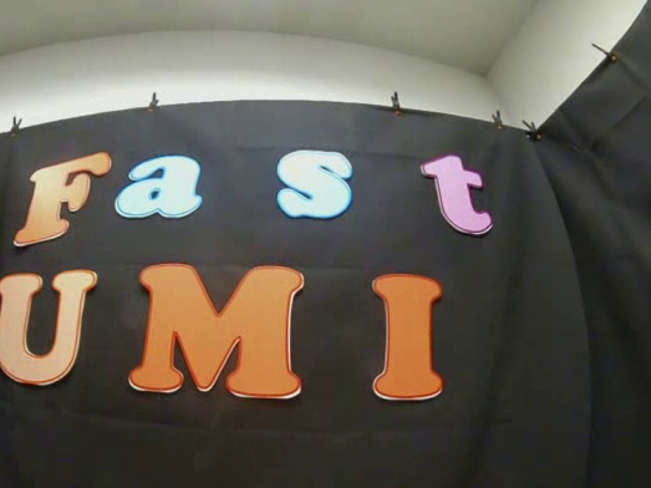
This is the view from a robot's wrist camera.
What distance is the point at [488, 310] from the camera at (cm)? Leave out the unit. 85.0
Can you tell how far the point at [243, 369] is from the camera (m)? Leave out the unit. 0.726
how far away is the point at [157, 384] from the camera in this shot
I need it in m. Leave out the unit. 0.692
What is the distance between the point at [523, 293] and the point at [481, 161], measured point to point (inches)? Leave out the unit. 17.6
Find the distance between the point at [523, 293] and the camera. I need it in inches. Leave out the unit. 34.3
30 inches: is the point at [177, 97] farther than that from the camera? Yes.
